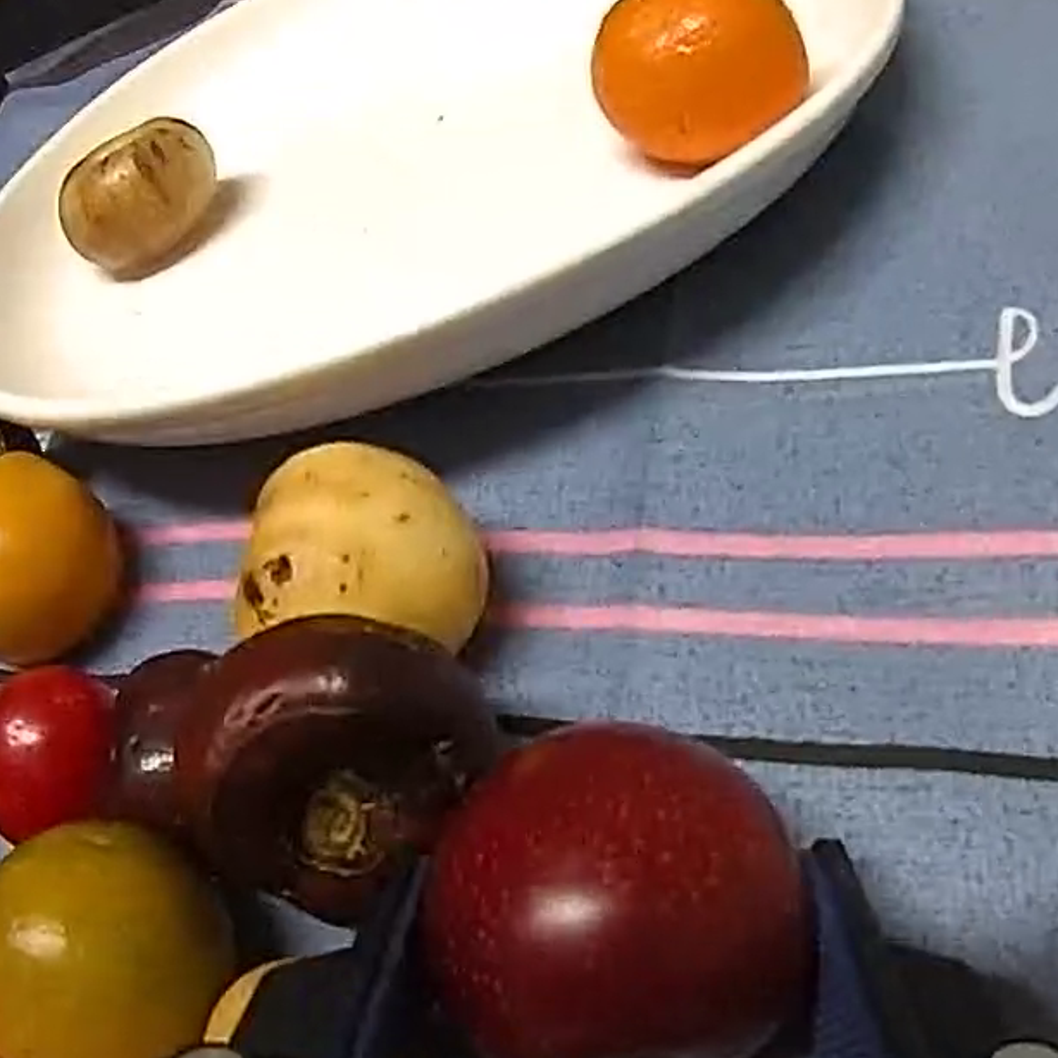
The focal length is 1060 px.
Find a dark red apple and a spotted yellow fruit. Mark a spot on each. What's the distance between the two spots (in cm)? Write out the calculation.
Dark red apple: pixel (616, 905), depth ~ 9.6 cm
Spotted yellow fruit: pixel (360, 548), depth ~ 14.0 cm
Gap across the image ~ 5.0 cm
Depth gap = 14.0 - 9.6 = 4.4 cm
Straight-line distance = sqrt(gap across the image**2 + depth gap**2) = sqrt(5.0**2 + 4.4**2) = 6.7 cm
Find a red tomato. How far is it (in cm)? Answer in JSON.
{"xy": [37, 752], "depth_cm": 14.2}
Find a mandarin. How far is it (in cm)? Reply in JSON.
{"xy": [702, 62], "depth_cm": 18.9}
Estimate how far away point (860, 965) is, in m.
0.09
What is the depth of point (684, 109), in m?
0.19
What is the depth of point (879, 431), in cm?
16.4
